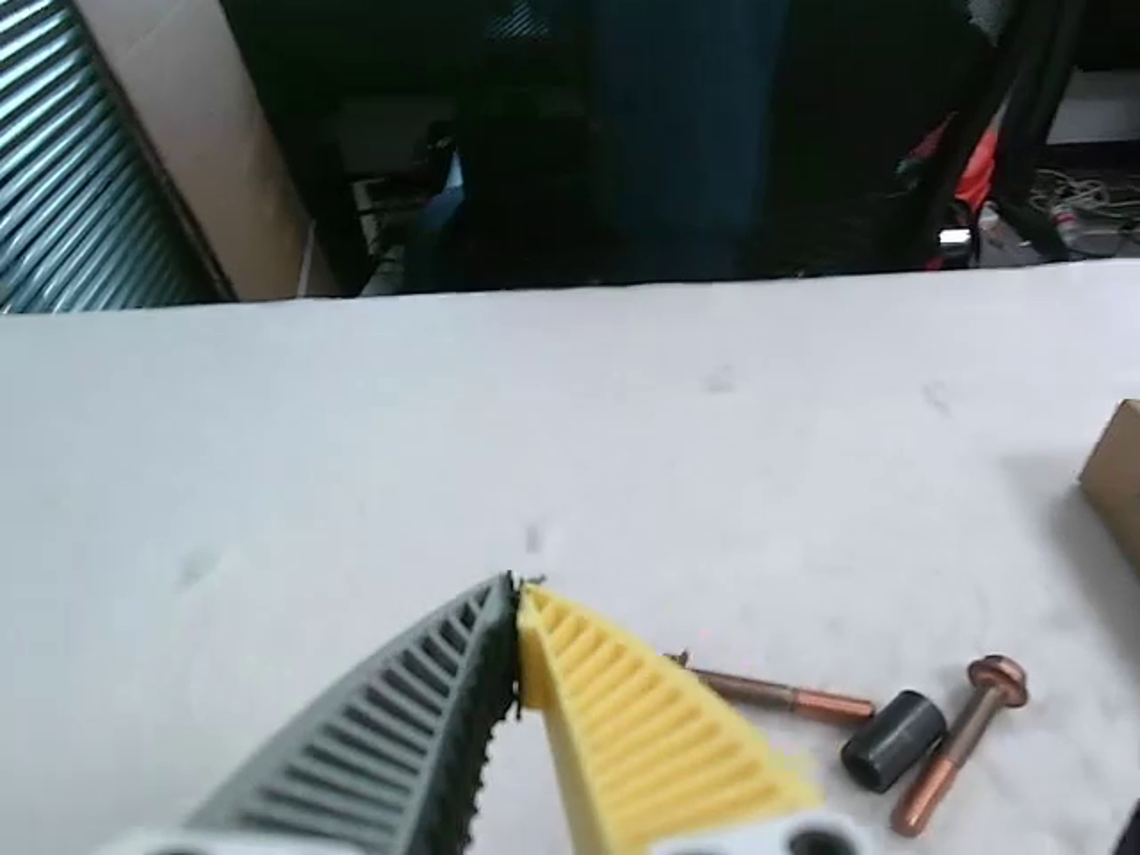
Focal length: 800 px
the black sleeve maximum length:
4cm
the black sleeve camera depth:
25cm
